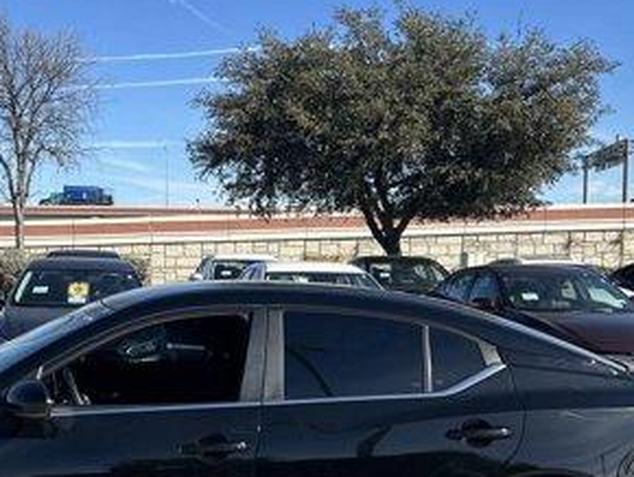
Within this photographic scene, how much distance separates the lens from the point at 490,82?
2564 centimetres

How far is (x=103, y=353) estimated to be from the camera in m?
3.97

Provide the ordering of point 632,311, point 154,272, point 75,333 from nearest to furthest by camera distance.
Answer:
point 75,333 < point 632,311 < point 154,272

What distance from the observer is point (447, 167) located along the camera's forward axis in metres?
25.0

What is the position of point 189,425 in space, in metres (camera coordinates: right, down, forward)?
(-0.50, 0.74, 3.77)

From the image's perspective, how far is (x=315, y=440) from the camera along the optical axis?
3870mm

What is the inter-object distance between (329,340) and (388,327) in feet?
0.87

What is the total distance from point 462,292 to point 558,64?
551 inches

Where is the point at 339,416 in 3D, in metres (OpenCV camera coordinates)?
(0.09, 0.72, 3.94)

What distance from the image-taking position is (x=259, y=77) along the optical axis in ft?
83.7

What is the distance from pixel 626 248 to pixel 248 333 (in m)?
38.6

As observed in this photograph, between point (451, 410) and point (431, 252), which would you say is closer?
point (451, 410)

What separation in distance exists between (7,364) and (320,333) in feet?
4.33

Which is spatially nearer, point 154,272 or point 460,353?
point 460,353

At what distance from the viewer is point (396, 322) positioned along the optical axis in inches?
165

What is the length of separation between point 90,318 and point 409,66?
70.1 ft

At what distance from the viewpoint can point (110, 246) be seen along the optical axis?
3605cm

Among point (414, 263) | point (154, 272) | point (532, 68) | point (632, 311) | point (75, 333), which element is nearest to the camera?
point (75, 333)

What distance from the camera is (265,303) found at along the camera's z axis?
13.5ft

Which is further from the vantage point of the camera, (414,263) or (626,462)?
(414,263)

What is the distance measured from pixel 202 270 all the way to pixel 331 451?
46.1 ft

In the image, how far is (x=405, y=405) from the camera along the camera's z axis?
13.2 ft

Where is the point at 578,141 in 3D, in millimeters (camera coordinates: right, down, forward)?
(6372, -2354, 25707)
